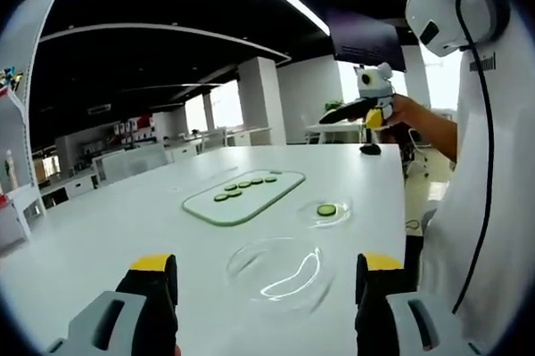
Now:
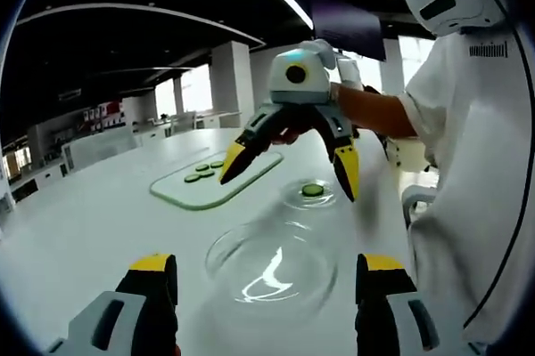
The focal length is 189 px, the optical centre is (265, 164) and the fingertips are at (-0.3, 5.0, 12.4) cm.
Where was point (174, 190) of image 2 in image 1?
[204, 208]
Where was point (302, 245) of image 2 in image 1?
[313, 258]
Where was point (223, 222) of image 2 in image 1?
[247, 237]
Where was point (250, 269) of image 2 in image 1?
[266, 277]
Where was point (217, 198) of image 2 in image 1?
[243, 216]
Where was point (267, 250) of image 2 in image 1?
[283, 262]
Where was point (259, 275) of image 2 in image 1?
[273, 282]
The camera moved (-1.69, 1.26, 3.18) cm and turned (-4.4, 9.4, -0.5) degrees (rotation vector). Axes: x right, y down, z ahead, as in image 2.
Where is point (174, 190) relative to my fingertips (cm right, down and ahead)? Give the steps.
Same point in image 1: (204, 208)
Lens distortion: small
With the camera's turn undone = (204, 208) rotated by (4.4, -9.4, 0.5) degrees = (168, 195)
Parallax in x = 168 - 174 = -6 px, too small to triangulate
Estimated depth ≈ 31.2 cm
Right of the camera ≈ -16.5 cm
Down from the camera ≈ 4.8 cm
From the fingertips = (right, down, depth) - fingertips = (-16.5, 4.8, 31.2) - (-0.3, 5.0, 12.4) = (-16.2, -0.2, 18.8) cm
Between the fingers? no
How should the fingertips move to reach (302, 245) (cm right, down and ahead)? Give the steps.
Same point in image 1: (313, 258)
Lens distortion: too large to triangulate
Estimated depth ≈ 17.7 cm
Right of the camera ≈ 3.8 cm
Down from the camera ≈ 8.2 cm
From the fingertips = (right, down, depth) - fingertips = (3.8, 8.2, 17.7) - (-0.3, 5.0, 12.4) = (4.1, 3.2, 5.3) cm
Between the fingers? no
